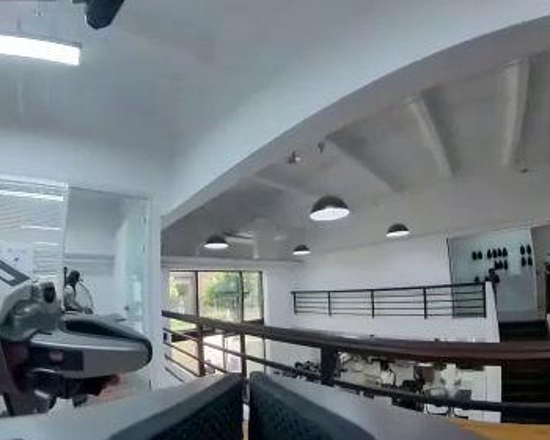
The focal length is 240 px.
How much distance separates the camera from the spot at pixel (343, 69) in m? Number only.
1.14

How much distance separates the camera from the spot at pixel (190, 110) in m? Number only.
2.45

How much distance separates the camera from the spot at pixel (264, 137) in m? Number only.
1.51

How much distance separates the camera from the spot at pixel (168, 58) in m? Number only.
2.03

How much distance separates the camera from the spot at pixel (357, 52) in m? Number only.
1.09

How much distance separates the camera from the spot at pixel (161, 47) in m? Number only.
1.92

